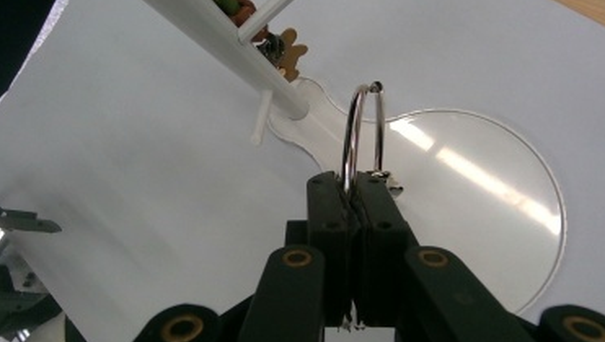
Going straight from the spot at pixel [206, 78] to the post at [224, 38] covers nineteen centimetres.
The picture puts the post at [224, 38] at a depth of eighteen centimetres.
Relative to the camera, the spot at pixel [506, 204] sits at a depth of twenty-five centimetres.
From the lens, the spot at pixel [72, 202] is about thirty-nine centimetres away.
